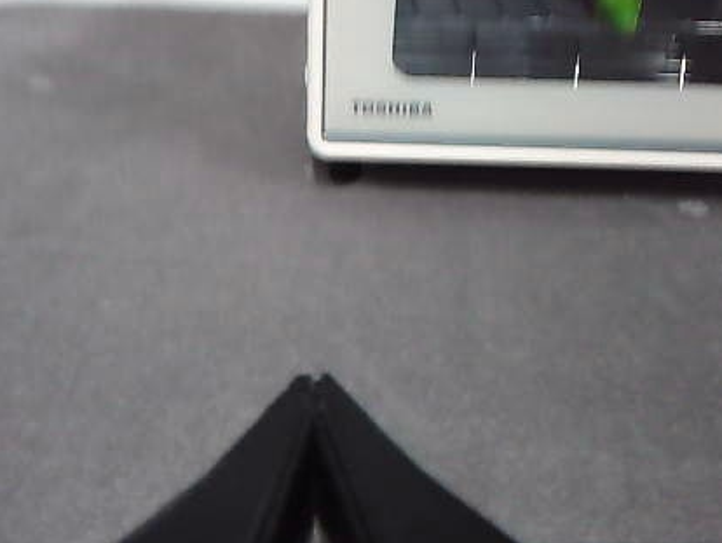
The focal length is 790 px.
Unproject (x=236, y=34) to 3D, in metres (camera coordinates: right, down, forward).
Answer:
(-0.106, -0.203, 0.666)

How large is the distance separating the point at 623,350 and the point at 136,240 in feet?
0.76

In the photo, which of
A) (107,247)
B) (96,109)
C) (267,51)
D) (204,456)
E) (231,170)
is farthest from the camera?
(267,51)

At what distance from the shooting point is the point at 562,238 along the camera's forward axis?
1.333 feet

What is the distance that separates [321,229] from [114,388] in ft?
0.47

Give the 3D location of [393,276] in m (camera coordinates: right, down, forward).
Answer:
(0.015, 0.002, 0.372)

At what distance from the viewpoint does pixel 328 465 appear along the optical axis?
10.3 cm

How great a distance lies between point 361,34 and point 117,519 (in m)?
0.24

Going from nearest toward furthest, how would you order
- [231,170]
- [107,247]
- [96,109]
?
[107,247] → [231,170] → [96,109]

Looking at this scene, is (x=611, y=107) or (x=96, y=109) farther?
(x=96, y=109)

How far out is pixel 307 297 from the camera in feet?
1.17

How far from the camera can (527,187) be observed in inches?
17.71

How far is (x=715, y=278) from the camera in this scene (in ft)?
1.25

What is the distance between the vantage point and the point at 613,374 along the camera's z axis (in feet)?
1.06

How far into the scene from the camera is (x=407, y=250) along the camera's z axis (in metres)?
0.39

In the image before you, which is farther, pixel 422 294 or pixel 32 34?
pixel 32 34

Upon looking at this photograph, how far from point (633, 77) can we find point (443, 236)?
12.1 centimetres

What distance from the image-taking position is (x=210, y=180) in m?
0.45

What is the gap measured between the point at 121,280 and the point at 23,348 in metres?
0.06

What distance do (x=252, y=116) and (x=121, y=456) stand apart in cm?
30.0

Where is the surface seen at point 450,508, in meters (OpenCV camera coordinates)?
(0.010, 0.026, 0.088)

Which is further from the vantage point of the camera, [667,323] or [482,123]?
[482,123]

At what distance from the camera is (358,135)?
16.17 inches
